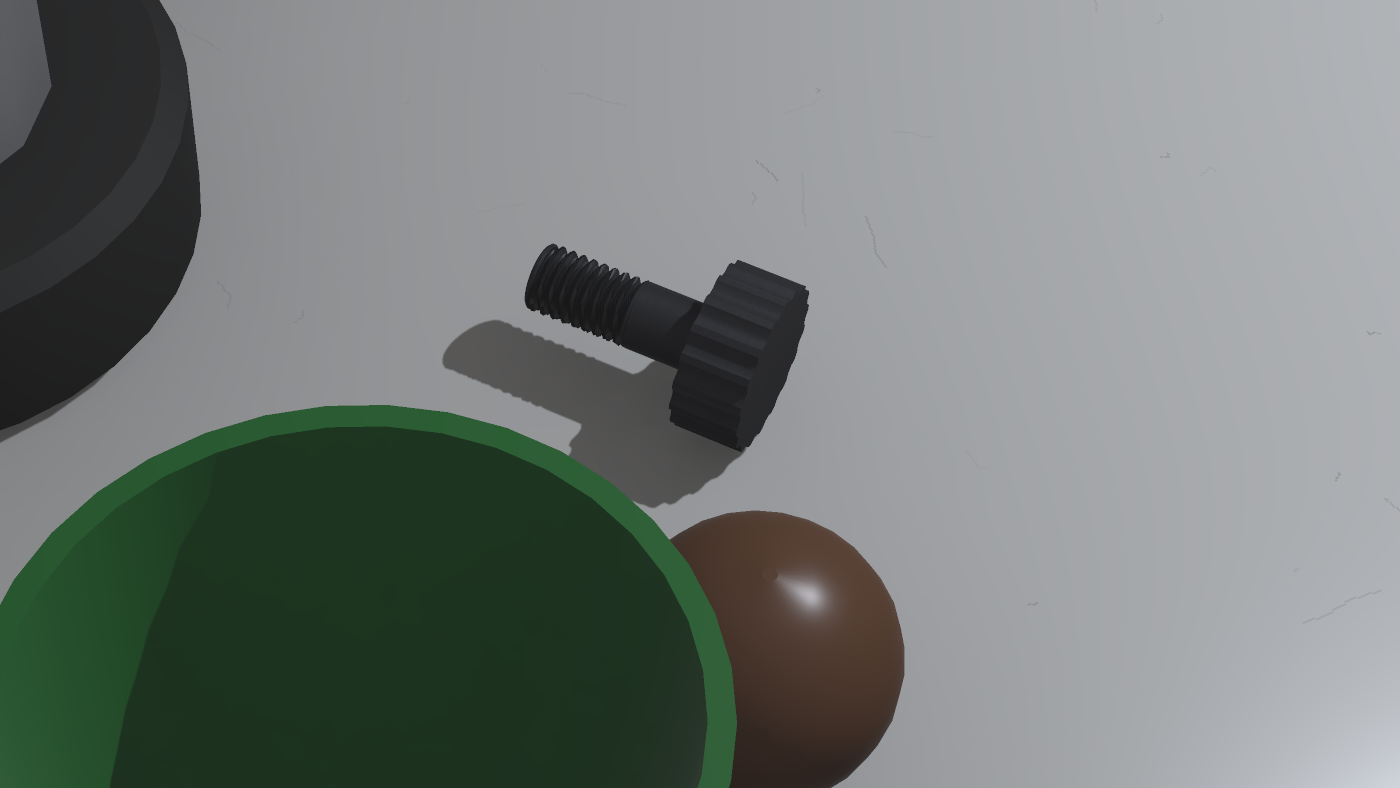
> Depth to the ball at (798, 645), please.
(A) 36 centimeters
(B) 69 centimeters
A
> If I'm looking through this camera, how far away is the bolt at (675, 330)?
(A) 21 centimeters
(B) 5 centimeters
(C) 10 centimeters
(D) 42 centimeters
D
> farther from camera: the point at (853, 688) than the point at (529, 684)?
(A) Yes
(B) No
A
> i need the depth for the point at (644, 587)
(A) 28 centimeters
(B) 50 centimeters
A
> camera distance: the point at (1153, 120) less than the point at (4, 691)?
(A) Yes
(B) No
B
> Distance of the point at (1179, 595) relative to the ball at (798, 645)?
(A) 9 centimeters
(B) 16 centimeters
A
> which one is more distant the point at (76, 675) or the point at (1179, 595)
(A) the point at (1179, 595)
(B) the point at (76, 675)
A
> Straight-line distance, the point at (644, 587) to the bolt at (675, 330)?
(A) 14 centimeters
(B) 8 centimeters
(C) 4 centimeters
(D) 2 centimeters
A
